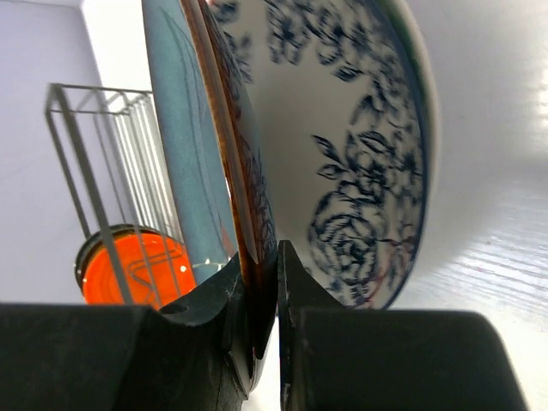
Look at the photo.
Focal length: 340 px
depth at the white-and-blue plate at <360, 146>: 16 centimetres
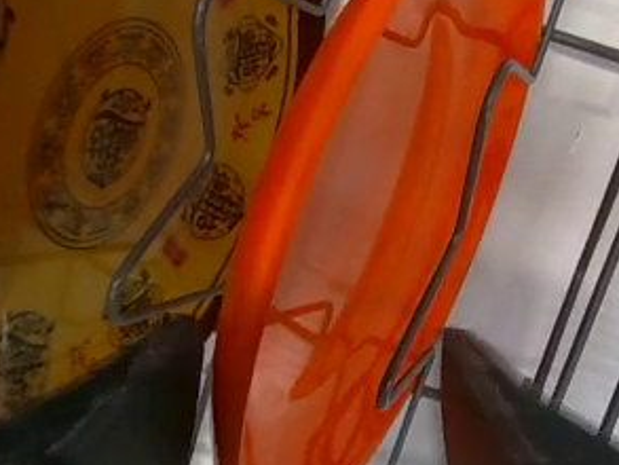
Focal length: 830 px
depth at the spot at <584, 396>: 26 centimetres
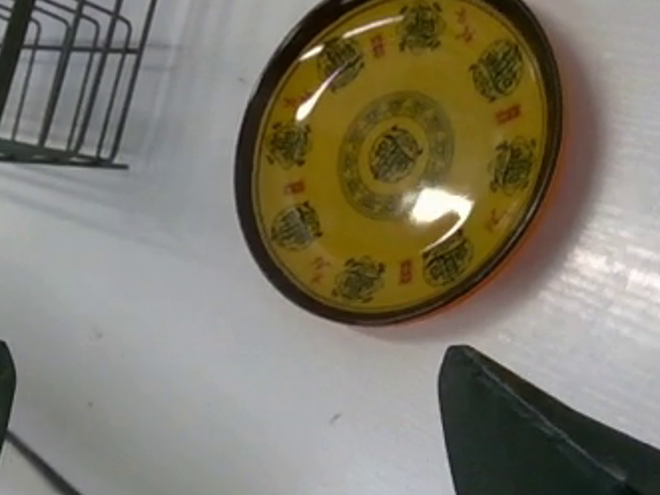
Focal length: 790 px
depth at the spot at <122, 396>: 41 centimetres
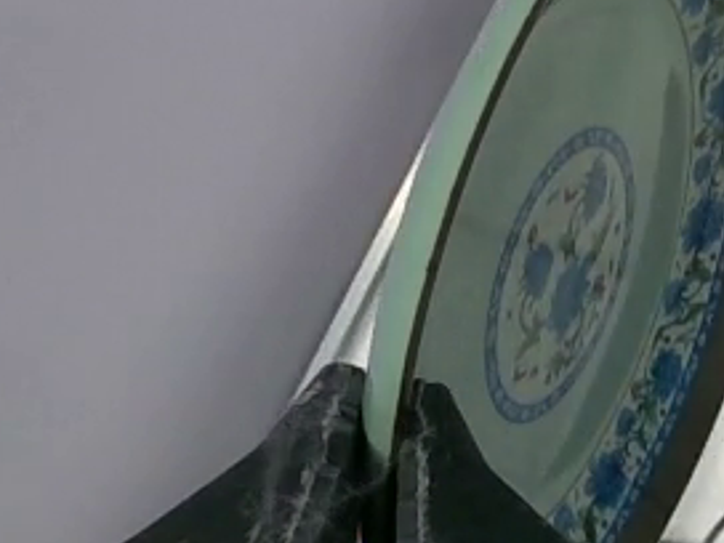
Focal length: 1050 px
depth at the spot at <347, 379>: 14 centimetres
